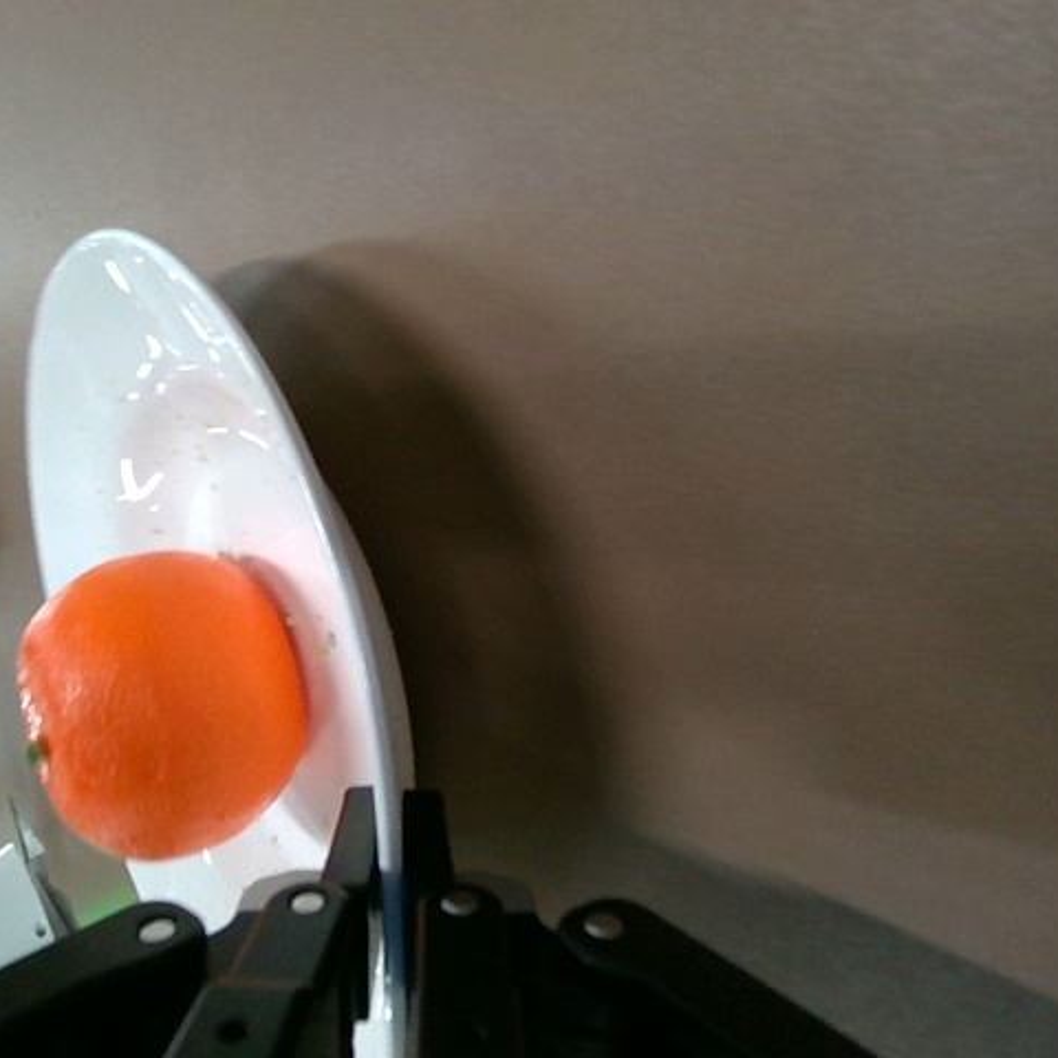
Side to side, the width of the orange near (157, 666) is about 6.0 centimeters.
